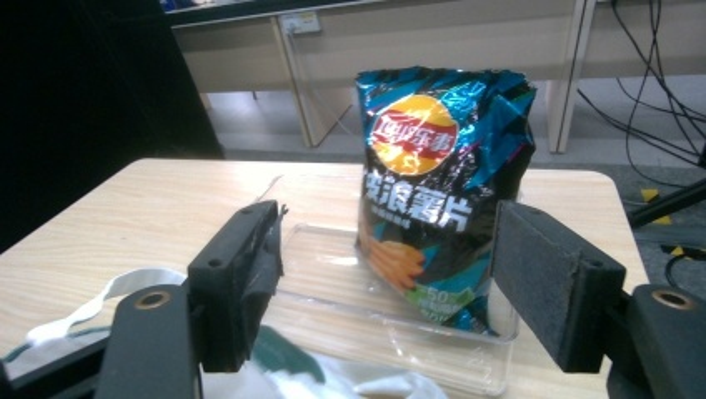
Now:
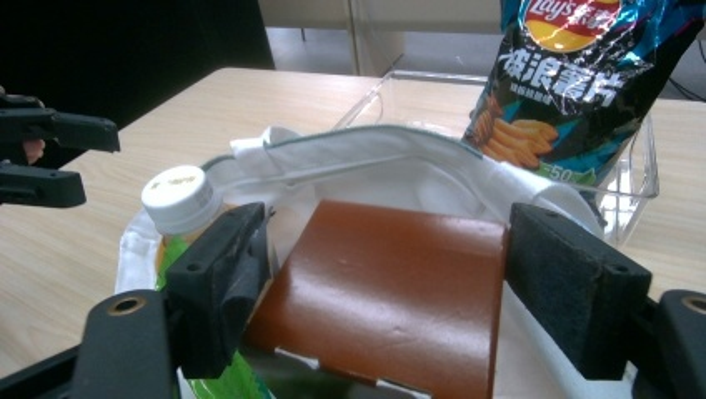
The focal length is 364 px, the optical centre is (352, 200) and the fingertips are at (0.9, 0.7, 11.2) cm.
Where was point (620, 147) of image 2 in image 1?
[488, 264]
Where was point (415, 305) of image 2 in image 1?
out of view
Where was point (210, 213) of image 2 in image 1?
out of view
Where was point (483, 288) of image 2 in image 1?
out of view
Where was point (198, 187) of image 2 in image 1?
out of view
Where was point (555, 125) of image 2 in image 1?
[419, 248]
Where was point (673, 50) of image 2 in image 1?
[512, 174]
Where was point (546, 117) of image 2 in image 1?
[410, 240]
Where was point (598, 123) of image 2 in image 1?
[459, 247]
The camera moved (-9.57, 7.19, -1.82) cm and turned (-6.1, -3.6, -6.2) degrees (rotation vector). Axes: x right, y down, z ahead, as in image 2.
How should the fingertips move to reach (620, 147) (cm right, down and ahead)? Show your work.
Same point in image 1: (488, 264)
Lens distortion: small
Corrected for the turn = (488, 264) rotated by (6.1, 3.6, 6.2) degrees = (507, 241)
Parallax in x = 507 - 620 = -113 px
Pixels from centre = 507 - 352 = 155 px
Depth = (focal length · move right - pixels from centre · move ahead) / parallax = (364 · (-9.57) - 155 · (-1.82)) / (-113) = (-3483.48 - (-282.1)) / (-113) = -3201.38 / (-113) = 28.3 cm
Right of the camera ≈ 21.1 cm
Down from the camera ≈ -4.2 cm
Offset = (right, down, depth) - fingertips = (21.1, -4.2, 28.3) - (0.9, 0.7, 11.2) = (20.2, -4.9, 17.1) cm
Between the fingers? no
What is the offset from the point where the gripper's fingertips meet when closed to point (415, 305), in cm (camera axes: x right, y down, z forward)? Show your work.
Same point in image 1: out of view, so can't triangulate
Estimated depth ≈ 7.6 cm
Right of the camera = (x - centre x) · depth / focal length = (415 - 352) · 7.6 / 364 = 1.3 cm
Down from the camera = (y - centre y) · depth / focal length = (305 - 200) · 7.6 / 364 = 2.2 cm
Offset = (right, down, depth) - fingertips = (1.3, 2.2, 7.6) - (0.9, 0.7, 11.2) = (0.4, 1.5, -3.6) cm
Between the fingers? maybe
